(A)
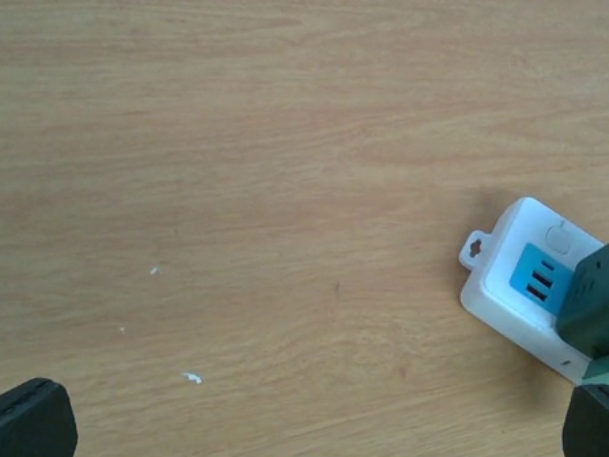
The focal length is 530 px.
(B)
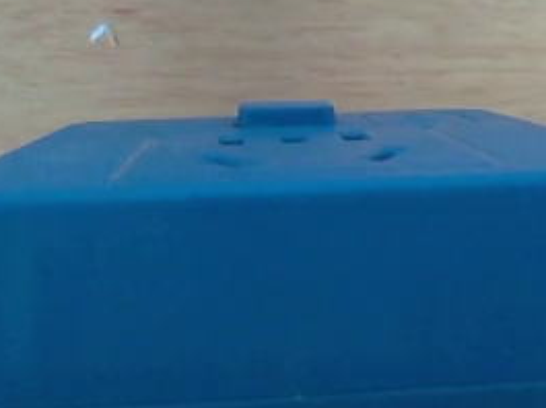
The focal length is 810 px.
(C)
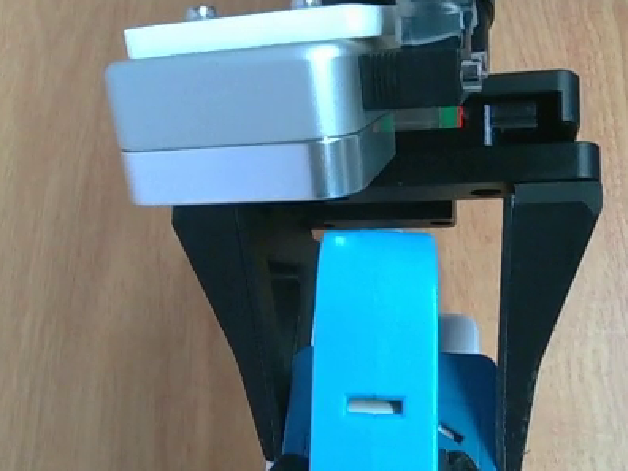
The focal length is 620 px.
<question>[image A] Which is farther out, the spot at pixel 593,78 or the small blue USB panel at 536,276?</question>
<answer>the spot at pixel 593,78</answer>
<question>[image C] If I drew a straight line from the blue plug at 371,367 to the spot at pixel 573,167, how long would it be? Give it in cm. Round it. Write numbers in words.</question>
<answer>eight centimetres</answer>
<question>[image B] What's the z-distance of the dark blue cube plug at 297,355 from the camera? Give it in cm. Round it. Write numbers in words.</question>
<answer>six centimetres</answer>
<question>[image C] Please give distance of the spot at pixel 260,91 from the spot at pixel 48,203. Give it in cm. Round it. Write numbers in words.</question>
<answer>twenty-six centimetres</answer>
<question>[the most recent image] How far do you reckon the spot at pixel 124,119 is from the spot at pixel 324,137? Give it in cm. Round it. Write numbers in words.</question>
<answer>three centimetres</answer>
